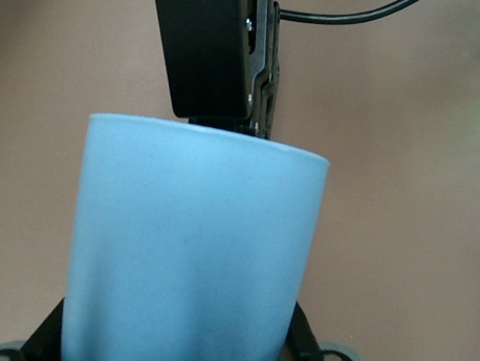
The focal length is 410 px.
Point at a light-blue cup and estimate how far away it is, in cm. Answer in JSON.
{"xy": [196, 220], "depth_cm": 9.3}
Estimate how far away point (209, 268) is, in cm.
9.6
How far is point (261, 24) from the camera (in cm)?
17.0
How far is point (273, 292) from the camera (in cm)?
10.5
